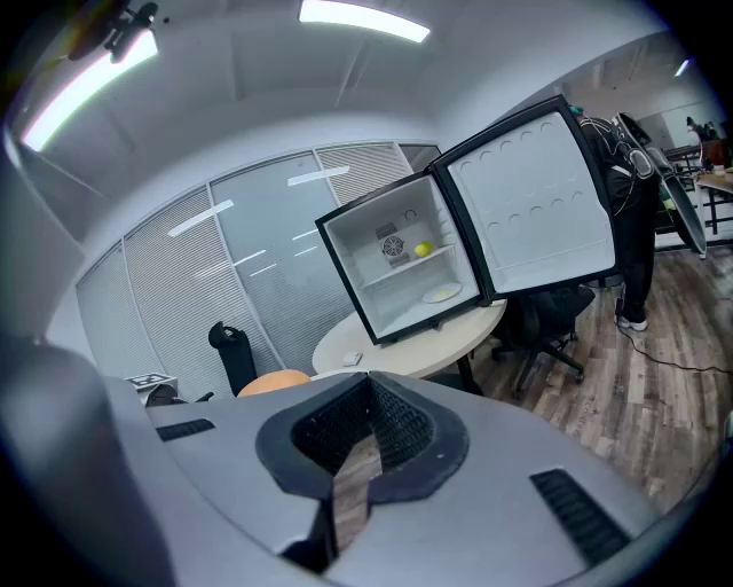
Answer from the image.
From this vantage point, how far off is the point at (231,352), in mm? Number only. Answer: 1001
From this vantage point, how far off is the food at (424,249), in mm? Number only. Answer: 546
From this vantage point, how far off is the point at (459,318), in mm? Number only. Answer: 516
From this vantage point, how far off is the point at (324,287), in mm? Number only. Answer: 1461
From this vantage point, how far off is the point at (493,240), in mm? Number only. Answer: 393
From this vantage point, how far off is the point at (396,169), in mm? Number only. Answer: 1791
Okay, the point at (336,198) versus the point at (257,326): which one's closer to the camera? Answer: point at (257,326)
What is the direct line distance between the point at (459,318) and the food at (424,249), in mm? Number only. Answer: 252
